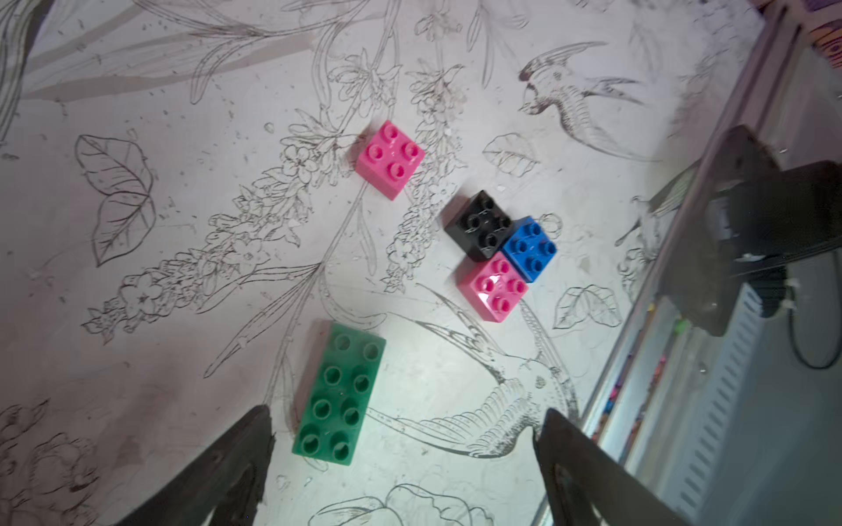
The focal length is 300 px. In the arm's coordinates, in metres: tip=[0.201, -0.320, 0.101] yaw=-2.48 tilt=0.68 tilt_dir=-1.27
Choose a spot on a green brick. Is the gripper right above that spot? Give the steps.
Green brick: at (339, 393)
Where the gripper would land: (372, 376)
Gap right in the image: about -0.018 m
Gap up in the image: about -0.008 m
Image right, in the arm's axes = (cos(yaw), sin(yaw)) = (cos(-2.48), sin(-2.48)) = (-0.789, -0.614)
Image up, in the arm's axes = (-sin(yaw), cos(yaw)) = (0.614, -0.789)
Move = gap right * image right + gap up * image up = -0.018 * (-0.789, -0.614) + (-0.008) * (0.614, -0.789) = (0.009, 0.017) m
Goal = tip + move = (0.201, -0.320) + (0.009, 0.017) = (0.210, -0.303) m
Length of the move = sqrt(0.009^2 + 0.017^2) = 0.019 m
Lined up (within 0.02 m)? 0.019 < 0.02, so yes
